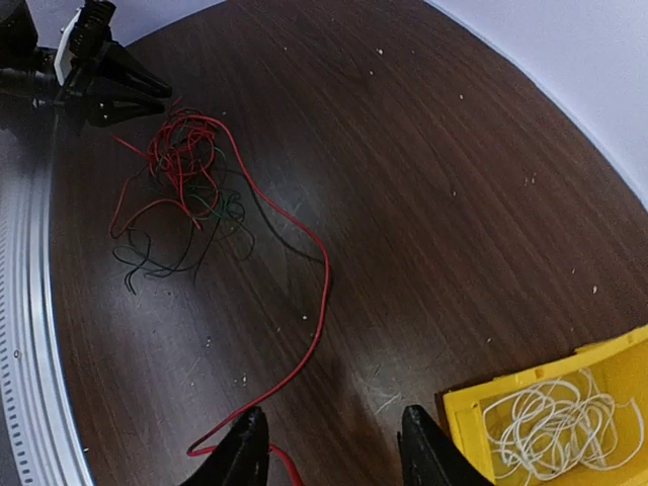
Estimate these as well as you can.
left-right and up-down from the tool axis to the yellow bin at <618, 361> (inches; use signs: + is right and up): (+10.7, -4.4)
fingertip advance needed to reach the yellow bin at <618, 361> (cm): 10.4
